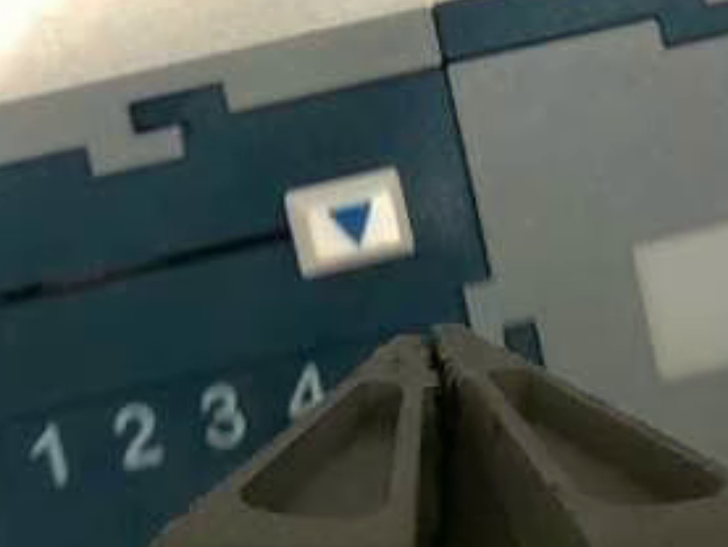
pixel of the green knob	Not in frame.
